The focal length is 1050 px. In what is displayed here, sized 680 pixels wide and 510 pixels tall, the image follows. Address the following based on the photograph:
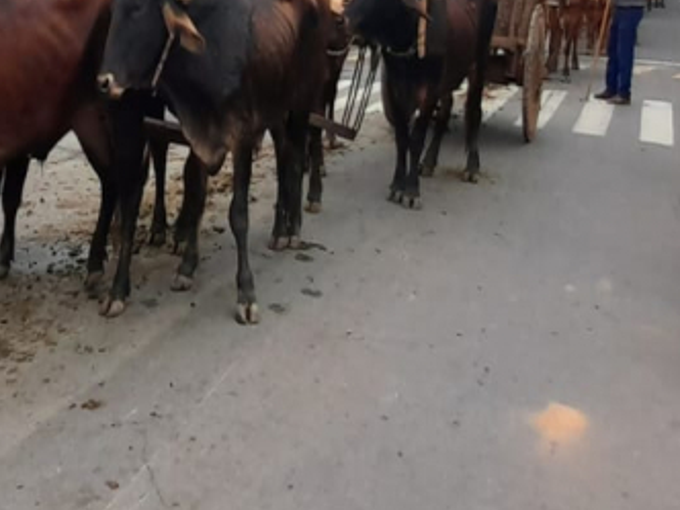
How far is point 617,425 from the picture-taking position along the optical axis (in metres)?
4.79

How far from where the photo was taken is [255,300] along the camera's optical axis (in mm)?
5716

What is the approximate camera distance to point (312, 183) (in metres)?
7.91

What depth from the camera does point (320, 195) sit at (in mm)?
8132

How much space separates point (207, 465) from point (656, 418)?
77.3 inches

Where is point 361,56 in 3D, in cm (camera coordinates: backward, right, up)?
(-919, 16, 172)

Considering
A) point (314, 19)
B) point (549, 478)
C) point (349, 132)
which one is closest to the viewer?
point (549, 478)

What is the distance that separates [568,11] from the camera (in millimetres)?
15443

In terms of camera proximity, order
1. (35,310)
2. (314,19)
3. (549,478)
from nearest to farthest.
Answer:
(549,478)
(35,310)
(314,19)

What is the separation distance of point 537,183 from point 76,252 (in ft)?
13.6

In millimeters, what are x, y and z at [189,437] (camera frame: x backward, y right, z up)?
(-4221, -605, -713)

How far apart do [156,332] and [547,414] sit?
1814mm

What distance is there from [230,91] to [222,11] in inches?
18.2

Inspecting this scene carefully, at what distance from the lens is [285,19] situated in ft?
20.1

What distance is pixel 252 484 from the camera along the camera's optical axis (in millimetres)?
3938

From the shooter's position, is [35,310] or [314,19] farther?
[314,19]

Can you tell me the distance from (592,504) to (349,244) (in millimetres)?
3126

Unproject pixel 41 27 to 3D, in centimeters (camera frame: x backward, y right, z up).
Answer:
(-509, -150, 115)

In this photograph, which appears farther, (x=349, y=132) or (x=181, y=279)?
(x=349, y=132)

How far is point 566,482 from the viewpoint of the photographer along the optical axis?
426 cm

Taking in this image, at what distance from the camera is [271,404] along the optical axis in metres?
4.59

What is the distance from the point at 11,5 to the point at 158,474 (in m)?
2.53

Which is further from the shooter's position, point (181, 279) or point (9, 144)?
point (181, 279)
